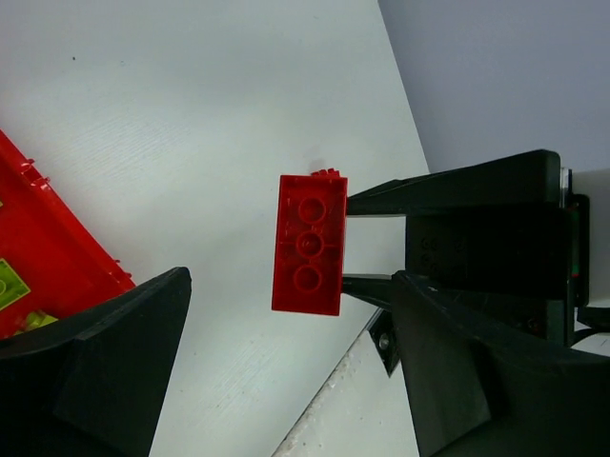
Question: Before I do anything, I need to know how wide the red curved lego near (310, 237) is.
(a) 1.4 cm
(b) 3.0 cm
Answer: b

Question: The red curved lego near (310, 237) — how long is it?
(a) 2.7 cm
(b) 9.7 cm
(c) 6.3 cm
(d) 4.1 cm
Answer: c

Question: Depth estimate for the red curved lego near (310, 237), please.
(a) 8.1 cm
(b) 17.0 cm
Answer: b

